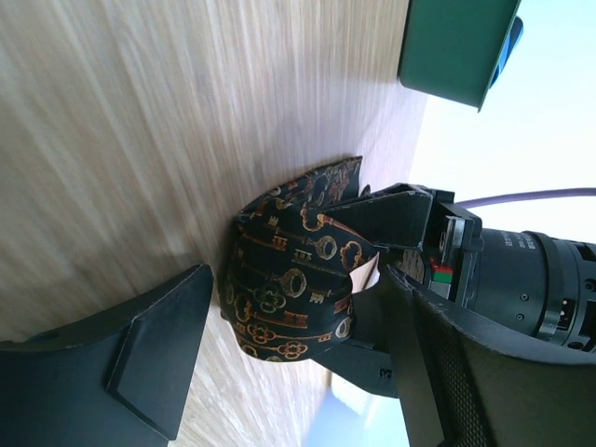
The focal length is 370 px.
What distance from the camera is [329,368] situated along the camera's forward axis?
0.526 feet

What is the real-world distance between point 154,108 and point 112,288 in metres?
0.054

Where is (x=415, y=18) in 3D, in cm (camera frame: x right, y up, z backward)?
(10.2, 17.9, -31.6)

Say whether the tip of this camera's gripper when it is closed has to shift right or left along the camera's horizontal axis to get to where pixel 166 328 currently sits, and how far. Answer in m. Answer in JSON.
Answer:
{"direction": "left", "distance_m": 0.034}

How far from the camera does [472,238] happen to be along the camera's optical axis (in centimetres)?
14.8

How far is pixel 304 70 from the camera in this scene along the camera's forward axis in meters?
0.176

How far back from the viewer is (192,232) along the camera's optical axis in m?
0.136

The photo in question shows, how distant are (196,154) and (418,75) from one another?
29.4 cm

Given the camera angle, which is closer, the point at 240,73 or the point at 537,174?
the point at 240,73

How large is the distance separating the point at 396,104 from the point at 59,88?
1.230ft

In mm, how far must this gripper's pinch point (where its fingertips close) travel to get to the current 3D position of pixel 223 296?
33

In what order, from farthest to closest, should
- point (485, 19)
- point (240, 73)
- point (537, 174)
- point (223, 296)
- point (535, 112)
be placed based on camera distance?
point (537, 174), point (535, 112), point (485, 19), point (223, 296), point (240, 73)

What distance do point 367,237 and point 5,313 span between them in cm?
11.6

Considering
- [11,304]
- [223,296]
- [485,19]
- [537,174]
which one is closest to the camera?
[11,304]

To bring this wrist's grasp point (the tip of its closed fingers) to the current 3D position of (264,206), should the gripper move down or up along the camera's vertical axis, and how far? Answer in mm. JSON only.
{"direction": "up", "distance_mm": 24}

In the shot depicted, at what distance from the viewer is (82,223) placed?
0.092m

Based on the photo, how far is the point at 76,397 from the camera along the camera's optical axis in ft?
0.204

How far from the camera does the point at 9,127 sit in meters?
0.070

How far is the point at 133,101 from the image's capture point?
0.094 metres

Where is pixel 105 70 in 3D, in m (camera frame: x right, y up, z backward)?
(-0.045, 0.036, -0.084)

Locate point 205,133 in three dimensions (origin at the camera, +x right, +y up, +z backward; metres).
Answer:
(-0.032, 0.030, -0.124)

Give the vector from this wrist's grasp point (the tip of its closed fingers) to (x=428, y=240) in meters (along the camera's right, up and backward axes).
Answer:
(0.063, 0.010, -0.020)

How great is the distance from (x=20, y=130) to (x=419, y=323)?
4.16 inches

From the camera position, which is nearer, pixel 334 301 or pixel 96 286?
pixel 96 286

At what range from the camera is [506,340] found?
7.1cm

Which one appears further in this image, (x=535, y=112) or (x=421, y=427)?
(x=535, y=112)

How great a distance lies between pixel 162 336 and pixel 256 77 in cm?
9.9
